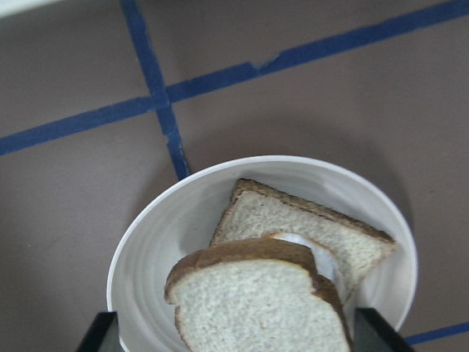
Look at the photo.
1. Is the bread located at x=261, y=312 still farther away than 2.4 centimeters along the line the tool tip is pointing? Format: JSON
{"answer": true}
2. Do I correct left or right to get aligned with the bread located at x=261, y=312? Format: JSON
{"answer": "right"}
